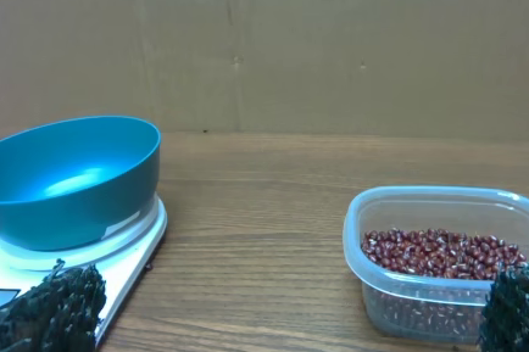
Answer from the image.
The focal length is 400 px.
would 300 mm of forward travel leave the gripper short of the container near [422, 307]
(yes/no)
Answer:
No
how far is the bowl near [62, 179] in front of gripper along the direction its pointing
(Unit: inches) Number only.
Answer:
11.6
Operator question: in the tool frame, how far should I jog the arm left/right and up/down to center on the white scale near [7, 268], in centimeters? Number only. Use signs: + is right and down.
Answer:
(-25.0, 16.4)
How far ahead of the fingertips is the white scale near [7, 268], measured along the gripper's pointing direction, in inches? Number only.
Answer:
7.4
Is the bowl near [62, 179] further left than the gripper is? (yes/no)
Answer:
Yes
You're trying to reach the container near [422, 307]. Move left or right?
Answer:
right
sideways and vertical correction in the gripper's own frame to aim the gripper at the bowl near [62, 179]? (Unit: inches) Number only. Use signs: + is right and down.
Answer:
(-10.0, 5.4)
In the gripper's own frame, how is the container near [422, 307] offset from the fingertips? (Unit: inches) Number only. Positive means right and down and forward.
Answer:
(3.1, 5.1, 4.6)
